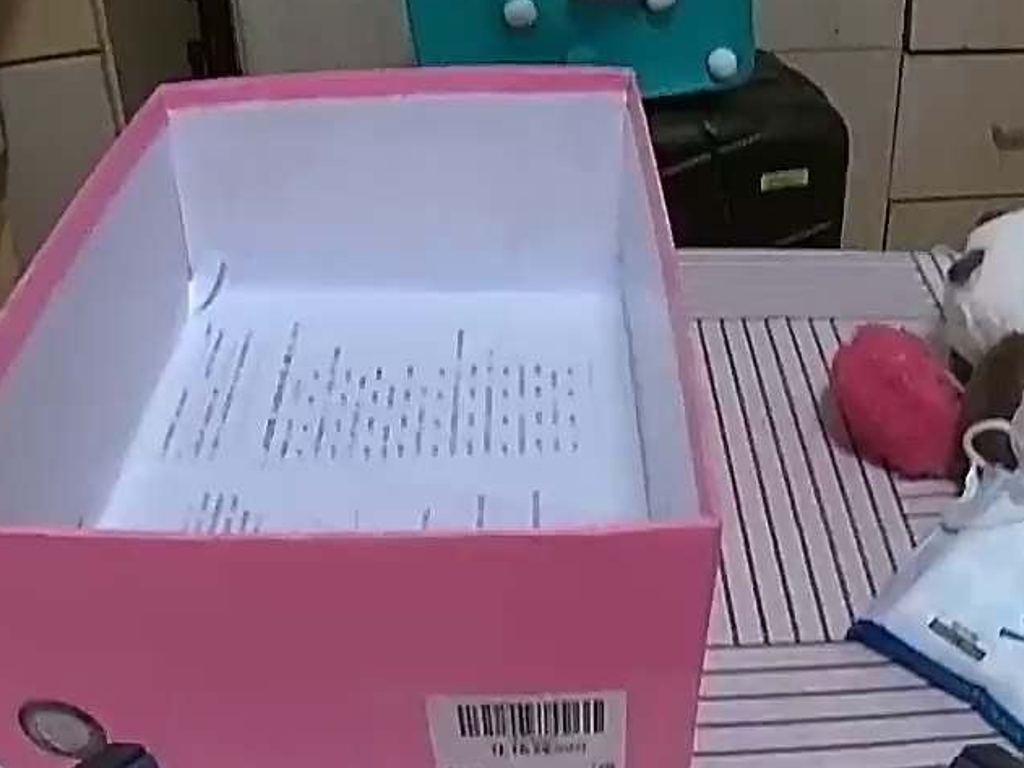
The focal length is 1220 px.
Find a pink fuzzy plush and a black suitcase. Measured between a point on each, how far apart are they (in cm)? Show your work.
Pink fuzzy plush: at (894, 390), depth ≈ 43.1 cm
Black suitcase: at (750, 163), depth ≈ 104.2 cm
Difference in the image plane ≈ 25.0 cm
Depth difference = 104.2 - 43.1 = 61.1 cm
Straight-line distance = sqrt(difference in the image plane^2 + depth difference^2) = sqrt(25.0^2 + 61.1^2) = 66.0 cm
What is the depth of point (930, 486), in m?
0.44
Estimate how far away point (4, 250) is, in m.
1.19
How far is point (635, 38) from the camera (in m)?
0.99
